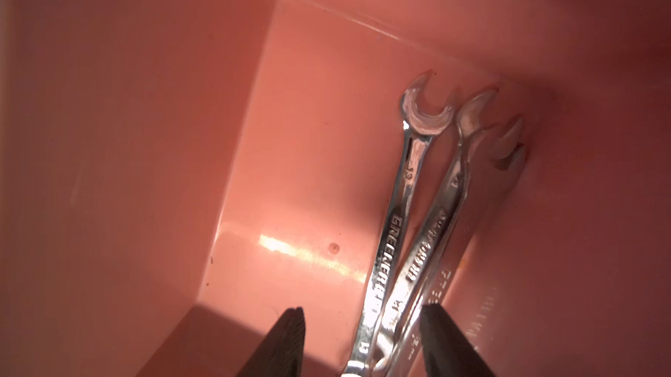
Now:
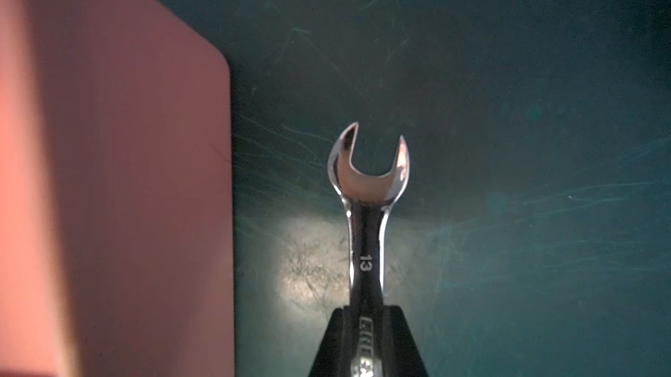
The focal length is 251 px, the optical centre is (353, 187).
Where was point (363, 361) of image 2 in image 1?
moved
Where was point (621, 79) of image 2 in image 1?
out of view
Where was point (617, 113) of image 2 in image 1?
out of view
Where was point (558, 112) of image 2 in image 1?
out of view
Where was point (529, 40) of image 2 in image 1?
out of view
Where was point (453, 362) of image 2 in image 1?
out of view
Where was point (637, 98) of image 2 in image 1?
out of view
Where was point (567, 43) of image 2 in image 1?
out of view
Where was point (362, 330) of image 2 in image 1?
moved
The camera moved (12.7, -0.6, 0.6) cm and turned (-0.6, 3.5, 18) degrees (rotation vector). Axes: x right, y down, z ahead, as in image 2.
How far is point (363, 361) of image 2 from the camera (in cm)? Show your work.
Same point in image 1: it moved, so can't triangulate
Depth ≈ 8.2 cm
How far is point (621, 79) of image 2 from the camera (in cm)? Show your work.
Same point in image 1: out of view, so can't triangulate
Depth ≈ 12.3 cm
